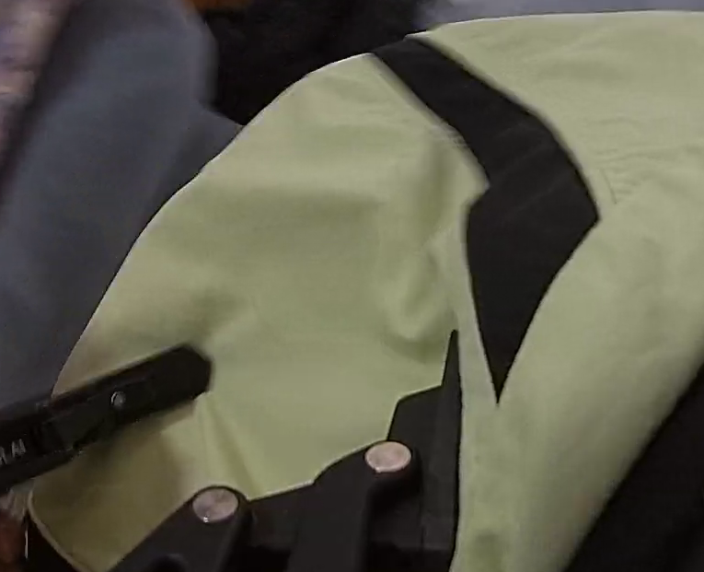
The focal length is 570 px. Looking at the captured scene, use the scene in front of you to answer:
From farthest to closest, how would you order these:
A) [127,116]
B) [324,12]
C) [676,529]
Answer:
[324,12] > [127,116] > [676,529]

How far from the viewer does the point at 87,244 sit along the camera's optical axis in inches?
24.61

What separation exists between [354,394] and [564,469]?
0.343 feet

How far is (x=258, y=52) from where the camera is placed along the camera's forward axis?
3.291 feet

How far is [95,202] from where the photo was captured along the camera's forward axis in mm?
620

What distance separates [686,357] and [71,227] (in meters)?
0.66

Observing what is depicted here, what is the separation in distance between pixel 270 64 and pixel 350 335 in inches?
36.78

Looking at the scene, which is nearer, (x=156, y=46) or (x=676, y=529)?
(x=676, y=529)

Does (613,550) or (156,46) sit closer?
(613,550)

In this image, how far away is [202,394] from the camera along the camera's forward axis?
19.4 centimetres

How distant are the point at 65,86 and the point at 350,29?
58.4 cm

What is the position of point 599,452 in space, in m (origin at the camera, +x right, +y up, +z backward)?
(0.030, -0.022, -0.065)

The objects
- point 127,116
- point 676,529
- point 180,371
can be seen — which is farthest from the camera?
point 127,116

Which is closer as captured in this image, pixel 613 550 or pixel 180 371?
pixel 613 550

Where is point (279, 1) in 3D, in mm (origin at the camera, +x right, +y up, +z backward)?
(-169, 545, -1015)

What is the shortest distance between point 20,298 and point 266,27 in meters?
0.71

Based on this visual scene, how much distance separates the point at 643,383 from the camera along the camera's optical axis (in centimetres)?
6.6

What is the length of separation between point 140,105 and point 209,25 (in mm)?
574

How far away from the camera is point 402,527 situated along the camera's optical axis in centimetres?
7.2

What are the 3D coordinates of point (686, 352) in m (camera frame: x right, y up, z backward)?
(0.043, -0.010, -0.065)

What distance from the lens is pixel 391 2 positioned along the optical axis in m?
0.97

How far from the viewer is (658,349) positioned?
0.07 meters

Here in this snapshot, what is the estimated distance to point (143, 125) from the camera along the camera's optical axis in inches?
25.62
